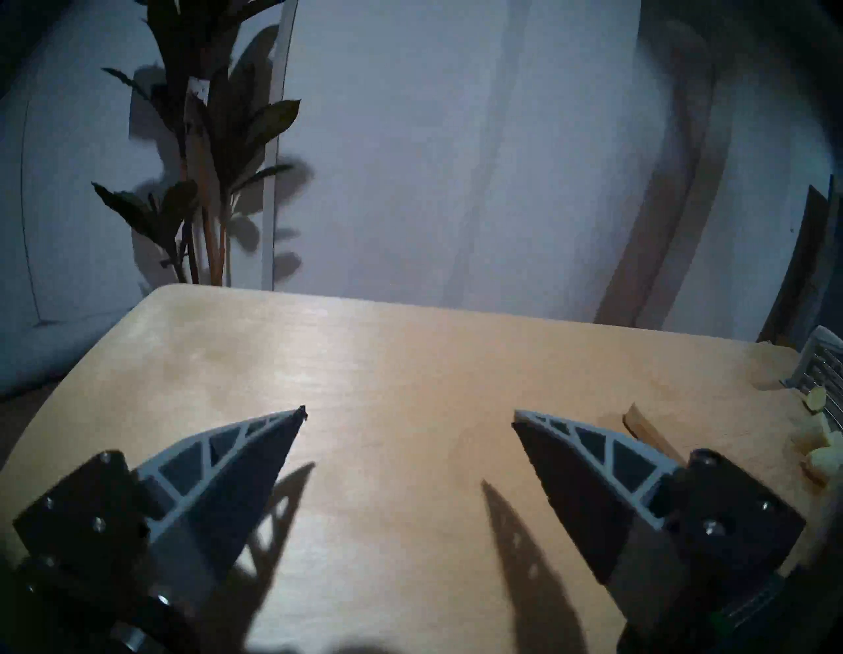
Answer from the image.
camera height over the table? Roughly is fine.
The camera is at 128 millimetres.
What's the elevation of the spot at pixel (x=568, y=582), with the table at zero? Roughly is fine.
It's 0 millimetres up.
